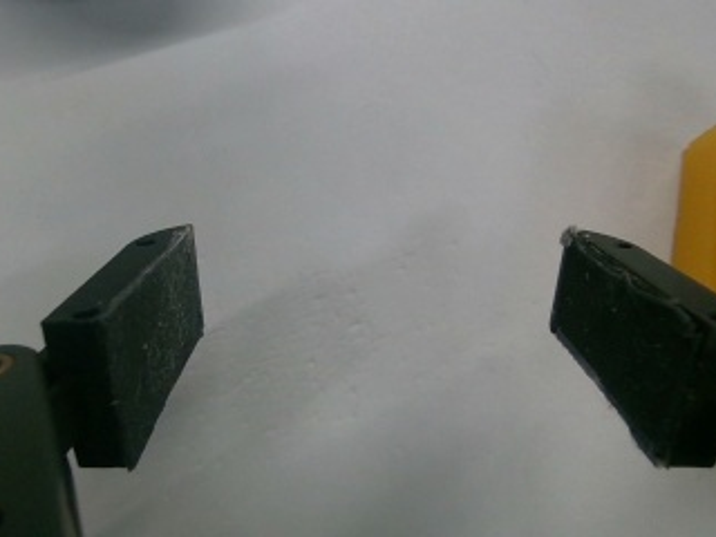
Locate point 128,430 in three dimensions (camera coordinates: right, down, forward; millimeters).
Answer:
(-36, 25, 75)

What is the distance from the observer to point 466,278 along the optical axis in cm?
14.7

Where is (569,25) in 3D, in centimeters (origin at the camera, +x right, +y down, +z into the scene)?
(8.9, -10.2, 20.5)

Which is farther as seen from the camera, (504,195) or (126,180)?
(504,195)

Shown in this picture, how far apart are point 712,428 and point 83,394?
0.309ft

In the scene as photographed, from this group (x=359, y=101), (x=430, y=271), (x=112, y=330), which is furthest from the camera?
(x=359, y=101)

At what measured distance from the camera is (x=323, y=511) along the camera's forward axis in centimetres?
11.4

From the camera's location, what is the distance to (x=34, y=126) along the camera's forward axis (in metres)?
0.138

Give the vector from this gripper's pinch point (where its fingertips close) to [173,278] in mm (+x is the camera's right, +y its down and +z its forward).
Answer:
(-37, 6, -17)

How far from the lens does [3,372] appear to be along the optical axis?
0.065 m

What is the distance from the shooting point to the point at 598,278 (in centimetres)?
9.1

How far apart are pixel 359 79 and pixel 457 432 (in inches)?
4.70

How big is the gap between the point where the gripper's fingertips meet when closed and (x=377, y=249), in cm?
3.7

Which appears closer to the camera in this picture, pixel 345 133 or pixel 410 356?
pixel 410 356

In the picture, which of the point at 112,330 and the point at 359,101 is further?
the point at 359,101

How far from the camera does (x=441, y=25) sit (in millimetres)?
188

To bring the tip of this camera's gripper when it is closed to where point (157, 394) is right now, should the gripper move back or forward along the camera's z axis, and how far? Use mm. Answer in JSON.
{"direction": "back", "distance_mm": 23}

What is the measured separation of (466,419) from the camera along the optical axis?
0.130 meters

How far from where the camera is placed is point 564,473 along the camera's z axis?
0.426 feet

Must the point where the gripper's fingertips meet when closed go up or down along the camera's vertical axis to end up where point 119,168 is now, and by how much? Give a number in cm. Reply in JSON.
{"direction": "up", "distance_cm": 2.4}

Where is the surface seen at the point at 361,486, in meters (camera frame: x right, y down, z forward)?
(0.001, 0.053, 0.118)

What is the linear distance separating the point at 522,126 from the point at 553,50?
4.6 centimetres

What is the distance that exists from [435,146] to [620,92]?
0.295 ft

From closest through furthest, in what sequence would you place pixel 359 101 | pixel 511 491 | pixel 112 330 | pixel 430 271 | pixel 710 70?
1. pixel 112 330
2. pixel 511 491
3. pixel 430 271
4. pixel 359 101
5. pixel 710 70

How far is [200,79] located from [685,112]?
189 mm

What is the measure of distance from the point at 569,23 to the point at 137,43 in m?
0.171

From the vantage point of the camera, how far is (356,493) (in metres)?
0.117
